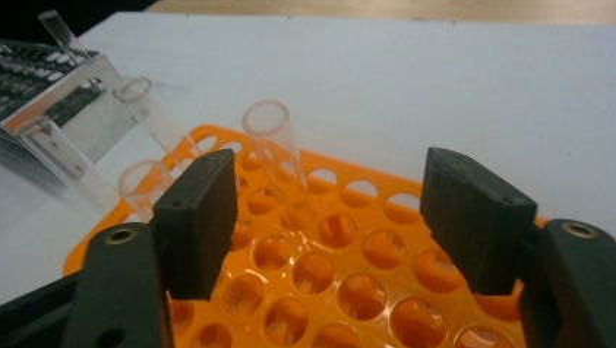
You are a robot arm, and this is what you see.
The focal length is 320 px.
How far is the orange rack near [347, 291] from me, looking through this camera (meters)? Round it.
0.13 meters

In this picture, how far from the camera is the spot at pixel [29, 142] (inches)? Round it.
5 inches

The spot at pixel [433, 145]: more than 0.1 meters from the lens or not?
Yes

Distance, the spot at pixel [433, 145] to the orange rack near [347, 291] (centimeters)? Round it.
14 centimeters

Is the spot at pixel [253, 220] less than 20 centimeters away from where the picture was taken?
Yes

